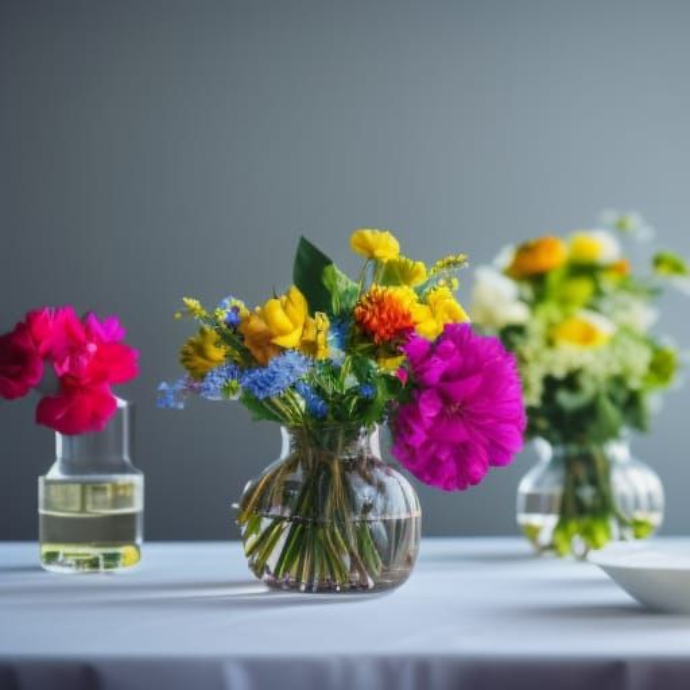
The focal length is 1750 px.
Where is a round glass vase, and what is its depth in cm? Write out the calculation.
Pixel: (330, 515)
Endpoints: (240, 502), (419, 528)
Size in the image = √((419 - 240)² + (528 - 502)²) = 181 px
Real size ≈ 13.2 cm
Distance from the camera = focal length × real size / size in the image = 1750 × 13.2 / 181 = 127.6 cm
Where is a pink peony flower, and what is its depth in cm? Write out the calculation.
Pixel: (458, 409)
Endpoints: (446, 489), (471, 326)
Size in the image = √((471 - 446)² + (489 - 326)²) = 165 px
Real size ≈ 11.6 cm
Distance from the camera = focal length × real size / size in the image = 1750 × 11.6 / 165 = 123.0 cm
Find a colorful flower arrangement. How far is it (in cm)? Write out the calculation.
Pixel: (364, 361)
Endpoints: (186, 313), (520, 399)
Size in the image = √((520 - 186)² + (399 - 313)²) = 345 px
Real size ≈ 24.5 cm
Distance from the camera = focal length × real size / size in the image = 1750 × 24.5 / 345 = 124.3 cm
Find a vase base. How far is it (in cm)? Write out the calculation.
Pixel: (337, 585)
Endpoints: (264, 584), (406, 580)
Size in the image = √((406 - 264)² + (584 - 580)²) = 142 px
Real size ≈ 10.3 cm
Distance from the camera = focal length × real size / size in the image = 1750 × 10.3 / 142 = 126.9 cm
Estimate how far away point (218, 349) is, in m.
1.280
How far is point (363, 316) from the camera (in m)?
1.236
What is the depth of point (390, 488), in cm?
127.0
